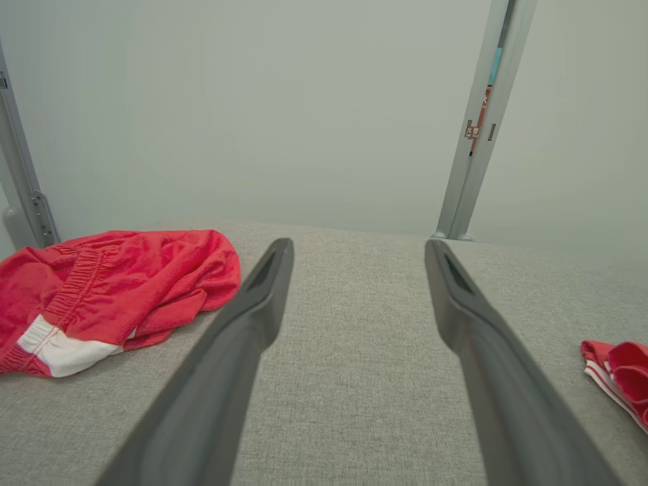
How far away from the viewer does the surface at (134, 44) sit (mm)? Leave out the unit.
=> 637
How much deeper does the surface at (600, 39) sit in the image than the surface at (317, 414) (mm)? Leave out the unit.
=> 330
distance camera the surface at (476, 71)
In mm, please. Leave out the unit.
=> 603
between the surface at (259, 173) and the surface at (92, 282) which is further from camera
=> surface at (259, 173)
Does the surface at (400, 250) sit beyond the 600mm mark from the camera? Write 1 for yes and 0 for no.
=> 0
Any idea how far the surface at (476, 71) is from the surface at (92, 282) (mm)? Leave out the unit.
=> 685
